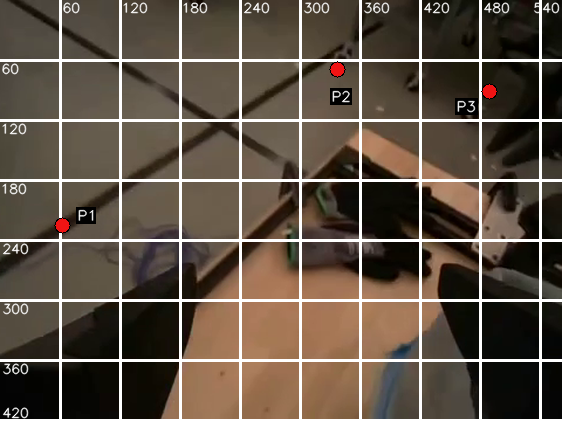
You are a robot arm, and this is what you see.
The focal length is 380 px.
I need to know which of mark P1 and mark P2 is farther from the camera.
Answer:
mark P2
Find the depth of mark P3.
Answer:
2.85 meters
